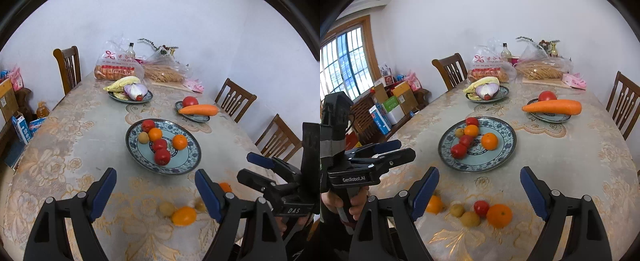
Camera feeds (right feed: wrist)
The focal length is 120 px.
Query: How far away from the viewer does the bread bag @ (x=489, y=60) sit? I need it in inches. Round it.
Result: 24
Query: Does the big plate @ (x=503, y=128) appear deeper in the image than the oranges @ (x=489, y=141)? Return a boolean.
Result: True
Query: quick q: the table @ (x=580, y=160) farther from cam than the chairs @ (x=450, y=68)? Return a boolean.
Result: False
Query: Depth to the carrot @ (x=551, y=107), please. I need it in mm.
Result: 286
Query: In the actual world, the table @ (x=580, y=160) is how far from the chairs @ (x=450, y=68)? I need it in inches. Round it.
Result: 40
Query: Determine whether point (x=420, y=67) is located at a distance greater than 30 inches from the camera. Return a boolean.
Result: True
